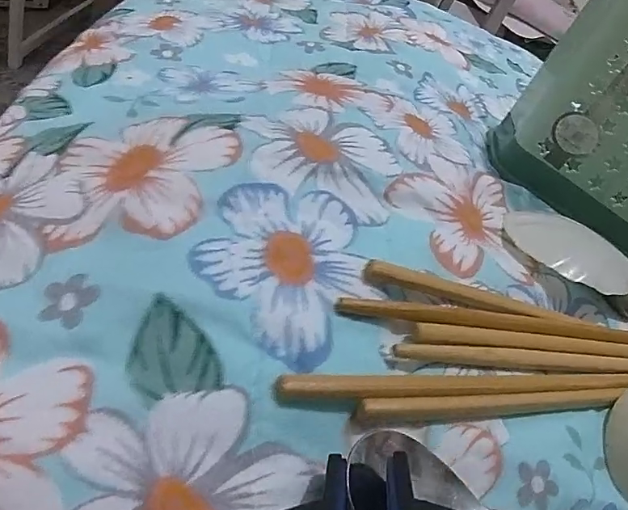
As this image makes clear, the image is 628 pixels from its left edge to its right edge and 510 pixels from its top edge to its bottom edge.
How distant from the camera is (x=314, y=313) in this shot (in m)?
0.150

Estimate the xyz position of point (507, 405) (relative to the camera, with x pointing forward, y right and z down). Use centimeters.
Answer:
(14.7, 6.2, 4.7)

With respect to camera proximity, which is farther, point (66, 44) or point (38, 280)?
point (66, 44)

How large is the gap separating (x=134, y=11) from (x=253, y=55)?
0.325ft

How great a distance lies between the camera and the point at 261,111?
0.692ft

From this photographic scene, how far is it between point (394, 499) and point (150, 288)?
8.8 cm

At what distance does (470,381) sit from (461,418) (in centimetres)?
1.3

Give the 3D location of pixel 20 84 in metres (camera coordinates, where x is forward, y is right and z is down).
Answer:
(1.040, -0.734, -0.457)

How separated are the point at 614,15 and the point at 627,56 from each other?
0.90 inches

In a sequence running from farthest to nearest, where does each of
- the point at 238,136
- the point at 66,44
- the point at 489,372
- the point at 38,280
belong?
the point at 66,44
the point at 238,136
the point at 489,372
the point at 38,280

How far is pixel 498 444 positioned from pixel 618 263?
0.133 m

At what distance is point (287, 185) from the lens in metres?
0.183

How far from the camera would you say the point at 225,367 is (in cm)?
12.8

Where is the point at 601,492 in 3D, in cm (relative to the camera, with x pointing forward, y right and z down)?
(14.0, 10.2, 8.2)

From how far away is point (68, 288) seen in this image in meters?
0.131

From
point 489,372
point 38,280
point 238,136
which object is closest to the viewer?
point 38,280

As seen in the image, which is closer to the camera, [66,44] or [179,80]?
[179,80]

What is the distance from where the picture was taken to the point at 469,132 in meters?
0.282

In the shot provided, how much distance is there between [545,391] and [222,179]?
13.6 cm

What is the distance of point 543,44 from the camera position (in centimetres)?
176.1

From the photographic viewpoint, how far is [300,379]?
130mm

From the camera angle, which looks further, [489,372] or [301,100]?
[301,100]

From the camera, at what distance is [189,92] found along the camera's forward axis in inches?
8.87
